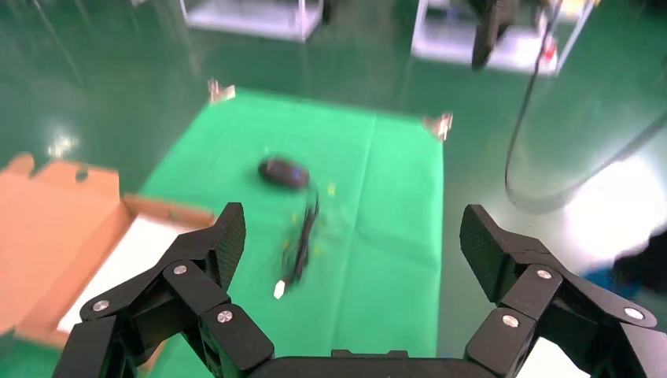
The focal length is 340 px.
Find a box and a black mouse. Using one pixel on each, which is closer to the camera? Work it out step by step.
Box: pixel (68, 216), depth ≈ 56.4 cm
Black mouse: pixel (281, 172), depth ≈ 65.7 cm
Depths: 56.4 < 65.7
Answer: box
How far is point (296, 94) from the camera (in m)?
2.11
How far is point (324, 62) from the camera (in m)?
2.34
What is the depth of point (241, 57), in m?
2.36
